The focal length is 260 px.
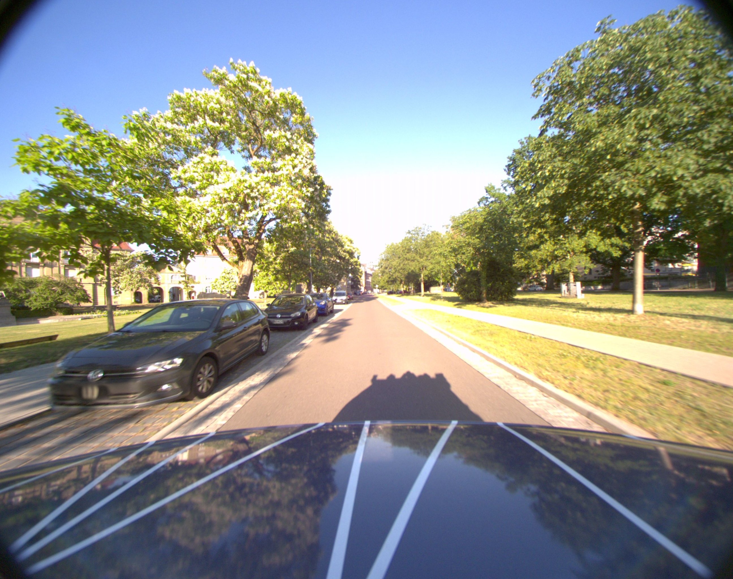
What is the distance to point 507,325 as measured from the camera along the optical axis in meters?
9.57

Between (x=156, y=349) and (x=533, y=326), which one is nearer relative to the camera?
(x=156, y=349)

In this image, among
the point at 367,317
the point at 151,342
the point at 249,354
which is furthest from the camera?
the point at 367,317

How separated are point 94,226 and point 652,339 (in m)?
14.4

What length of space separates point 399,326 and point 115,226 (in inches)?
396

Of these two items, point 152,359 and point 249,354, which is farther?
point 249,354

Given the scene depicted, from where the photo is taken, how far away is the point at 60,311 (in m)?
38.1

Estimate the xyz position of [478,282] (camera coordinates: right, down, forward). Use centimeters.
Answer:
(835, -71, 1947)

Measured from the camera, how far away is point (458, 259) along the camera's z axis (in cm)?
1711

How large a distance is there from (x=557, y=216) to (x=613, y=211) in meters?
2.54

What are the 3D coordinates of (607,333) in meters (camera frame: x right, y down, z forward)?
(6.80, 1.16, 7.31)

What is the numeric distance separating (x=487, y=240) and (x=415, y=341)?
11.4 metres

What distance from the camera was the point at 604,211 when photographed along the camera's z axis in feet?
32.8

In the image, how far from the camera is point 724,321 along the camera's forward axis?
818 centimetres

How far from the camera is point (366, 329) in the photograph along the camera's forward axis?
34.4ft

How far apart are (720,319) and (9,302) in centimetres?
6311

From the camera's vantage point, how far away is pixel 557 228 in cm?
1012

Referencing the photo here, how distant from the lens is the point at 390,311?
66.6ft

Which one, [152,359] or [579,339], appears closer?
[152,359]

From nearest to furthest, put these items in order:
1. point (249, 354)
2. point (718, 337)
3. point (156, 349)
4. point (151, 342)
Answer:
1. point (156, 349)
2. point (151, 342)
3. point (249, 354)
4. point (718, 337)

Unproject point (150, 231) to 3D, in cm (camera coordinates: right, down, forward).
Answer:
(-769, -215, 911)

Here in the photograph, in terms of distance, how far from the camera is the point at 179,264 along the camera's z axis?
30.4 ft

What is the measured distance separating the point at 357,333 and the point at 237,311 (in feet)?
16.3
